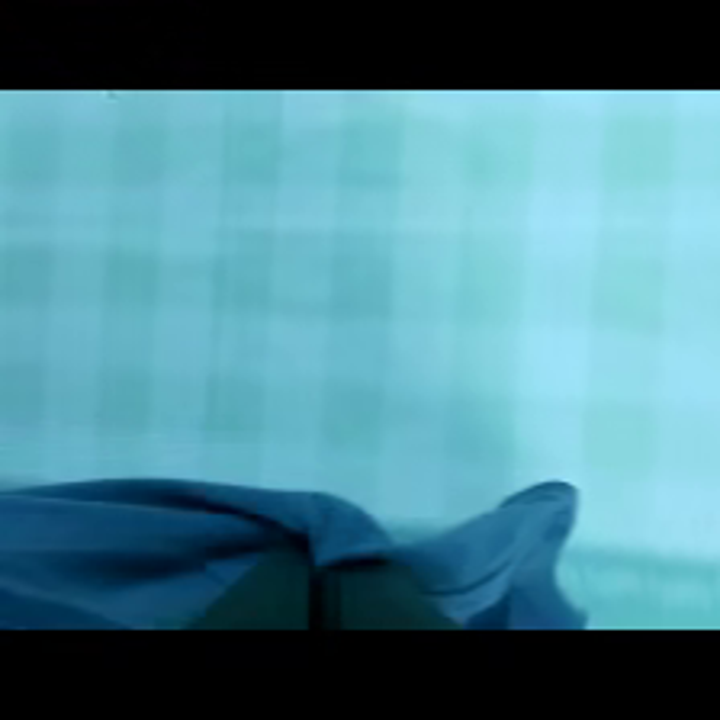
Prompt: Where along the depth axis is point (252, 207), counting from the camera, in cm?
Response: Around 48.9 centimeters.

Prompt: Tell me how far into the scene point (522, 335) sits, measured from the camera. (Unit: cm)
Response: Around 45.1 centimeters.

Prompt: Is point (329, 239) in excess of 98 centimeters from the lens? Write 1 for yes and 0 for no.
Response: 0

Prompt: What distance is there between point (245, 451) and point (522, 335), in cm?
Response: Around 19.0 centimeters.

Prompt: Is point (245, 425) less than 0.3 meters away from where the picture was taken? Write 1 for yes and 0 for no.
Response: 0

